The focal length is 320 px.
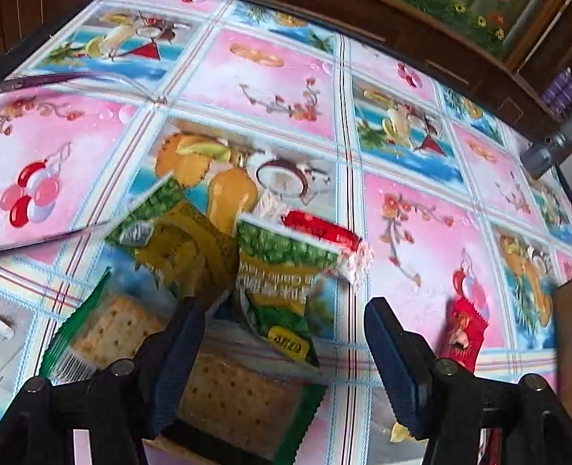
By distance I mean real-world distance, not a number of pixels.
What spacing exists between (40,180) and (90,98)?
0.257ft

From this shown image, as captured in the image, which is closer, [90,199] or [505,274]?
[90,199]

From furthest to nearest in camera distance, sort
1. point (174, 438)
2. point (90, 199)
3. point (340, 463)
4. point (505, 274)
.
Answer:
1. point (505, 274)
2. point (90, 199)
3. point (340, 463)
4. point (174, 438)

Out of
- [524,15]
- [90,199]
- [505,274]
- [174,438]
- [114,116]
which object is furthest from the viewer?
[524,15]

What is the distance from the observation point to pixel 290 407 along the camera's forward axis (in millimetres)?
115

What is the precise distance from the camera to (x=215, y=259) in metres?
0.133

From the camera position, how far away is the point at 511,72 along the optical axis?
0.977m

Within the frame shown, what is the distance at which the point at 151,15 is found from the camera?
25.5 centimetres

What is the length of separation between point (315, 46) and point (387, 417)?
344 mm

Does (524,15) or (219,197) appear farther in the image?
(524,15)

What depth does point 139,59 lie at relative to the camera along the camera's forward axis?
0.222m

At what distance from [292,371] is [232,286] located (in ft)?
0.162

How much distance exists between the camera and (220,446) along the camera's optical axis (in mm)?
97

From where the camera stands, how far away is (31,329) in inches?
4.24

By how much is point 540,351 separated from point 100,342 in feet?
1.018

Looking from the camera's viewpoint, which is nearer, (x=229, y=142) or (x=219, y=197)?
(x=219, y=197)

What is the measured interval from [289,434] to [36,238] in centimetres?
15.1

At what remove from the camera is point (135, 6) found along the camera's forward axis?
0.255 m

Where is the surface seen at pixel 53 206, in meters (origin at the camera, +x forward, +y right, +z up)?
(0.140, -0.126, 0.012)

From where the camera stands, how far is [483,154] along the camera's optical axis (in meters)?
0.333

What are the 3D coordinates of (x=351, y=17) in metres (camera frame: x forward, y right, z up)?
(0.889, 0.222, 0.718)

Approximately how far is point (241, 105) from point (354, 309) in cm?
16.5

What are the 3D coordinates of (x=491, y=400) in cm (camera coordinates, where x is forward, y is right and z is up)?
(6.4, 5.4, -4.5)
